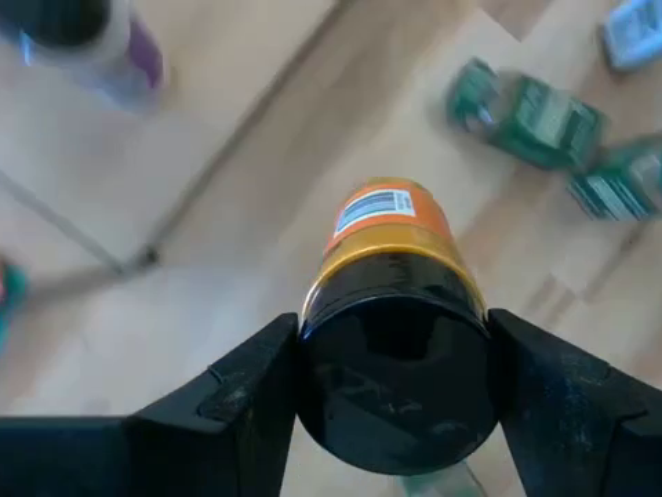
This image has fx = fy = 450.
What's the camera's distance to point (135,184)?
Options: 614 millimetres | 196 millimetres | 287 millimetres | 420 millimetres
287 millimetres

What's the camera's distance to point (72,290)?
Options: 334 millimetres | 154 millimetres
334 millimetres

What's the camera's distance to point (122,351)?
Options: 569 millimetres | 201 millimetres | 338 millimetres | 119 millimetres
338 millimetres

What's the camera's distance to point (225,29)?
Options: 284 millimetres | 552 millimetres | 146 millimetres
284 millimetres

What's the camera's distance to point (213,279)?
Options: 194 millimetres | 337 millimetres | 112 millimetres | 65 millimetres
337 millimetres

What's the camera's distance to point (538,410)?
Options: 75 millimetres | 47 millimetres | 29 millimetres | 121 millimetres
75 millimetres

